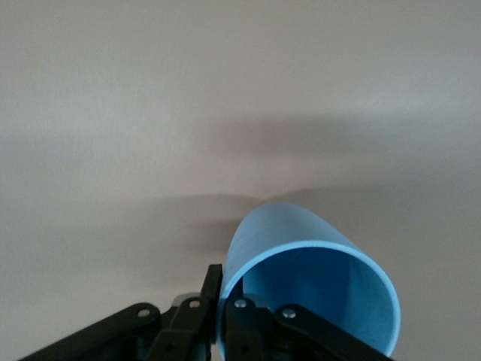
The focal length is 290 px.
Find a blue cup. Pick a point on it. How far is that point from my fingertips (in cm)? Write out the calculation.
Where the fingertips would meet: at (224, 293), depth ~ 16.4 cm
Blue cup: at (289, 257), depth ~ 22.6 cm
Forward = object depth - fingertip depth = 22.6 - 16.4 = 6.2 cm
Right of the fingertips ~ 4.7 cm
Down from the fingertips ~ -0.5 cm
Total distance = sqrt(forward**2 + right**2 + down**2) = sqrt(6.2**2 + 4.7**2 + (-0.5)**2) = 7.8 cm
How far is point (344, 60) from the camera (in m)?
0.224
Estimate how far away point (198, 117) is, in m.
0.225
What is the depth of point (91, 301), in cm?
24.7
